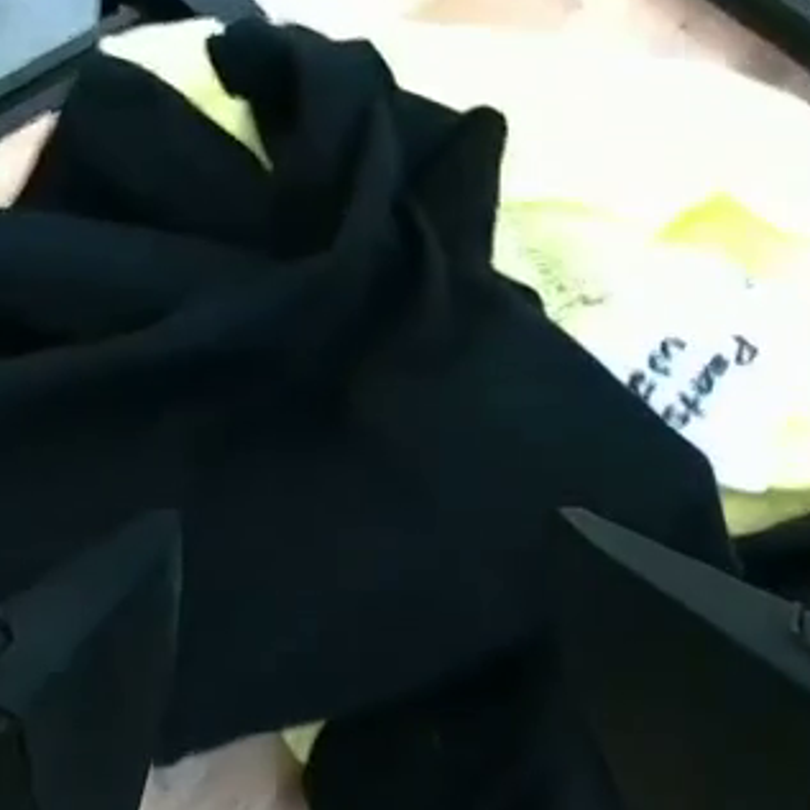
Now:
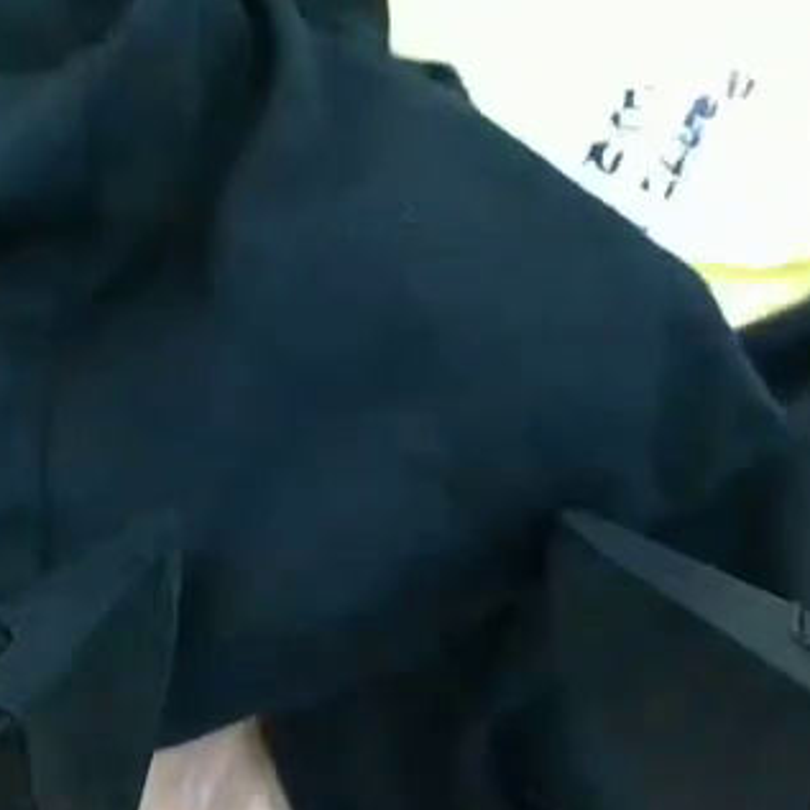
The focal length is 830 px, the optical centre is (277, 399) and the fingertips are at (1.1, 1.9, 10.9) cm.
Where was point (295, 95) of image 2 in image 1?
[432, 299]
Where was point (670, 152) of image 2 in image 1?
[689, 391]
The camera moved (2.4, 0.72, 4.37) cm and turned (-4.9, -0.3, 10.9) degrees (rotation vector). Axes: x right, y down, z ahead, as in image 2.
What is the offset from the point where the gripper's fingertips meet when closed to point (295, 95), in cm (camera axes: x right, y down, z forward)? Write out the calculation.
In image 1: (432, 299)
Lens distortion: small
Corrected for the turn = (432, 299) rotated by (4.9, 0.3, -10.9) degrees = (410, 198)
Disparity in x = 410 − 295 = 115 px
Pixels from centre = 410 − 277 = 133 px
Depth = (focal length × move right − pixels from centre × move ahead) ÷ disparity = (830 × 2.4 − 133 × 4.37) ÷ 115 = (1992 − 581.21) ÷ 115 = 1410.79 ÷ 115 = 12.3 cm
Right of the camera = (x − centre x) × depth ÷ focal length = (295 − 277) × 12.3 ÷ 830 = 0.3 cm
Down from the camera = (y − centre y) × depth ÷ focal length = (95 − 399) × 12.3 ÷ 830 = -4.5 cm
From the fingertips = (right, down, depth) − fingertips = (0.3, -4.5, 12.3) − (1.1, 1.9, 10.9) = (-0.8, -6.4, 1.4) cm
Would closing now pinch that exact spot? no
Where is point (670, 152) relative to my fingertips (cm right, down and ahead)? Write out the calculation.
In image 1: (689, 391)
Lens distortion: small
Corrected for the turn = (689, 391) rotated by (4.9, 0.3, -10.9) degrees = (682, 241)
Disparity in y = 241 − 152 = 89 px
Pixels from centre = 241 − 399 = -158 px
Depth = (focal length × move down − pixels from centre × move ahead) ÷ disparity = (830 × 0.72 − (-158) × 4.37) ÷ 89 = (597.6 − (-690.46)) ÷ 89 = 1288.06 ÷ 89 = 14.5 cm
Right of the camera = (x − centre x) × depth ÷ focal length = (670 − 277) × 14.5 ÷ 830 = 6.9 cm
Down from the camera = (y − centre y) × depth ÷ focal length = (152 − 399) × 14.5 ÷ 830 = -4.3 cm
From the fingertips = (right, down, depth) − fingertips = (6.9, -4.3, 14.5) − (1.1, 1.9, 10.9) = (5.8, -6.2, 3.6) cm
Would closing now pinch that exact spot? no
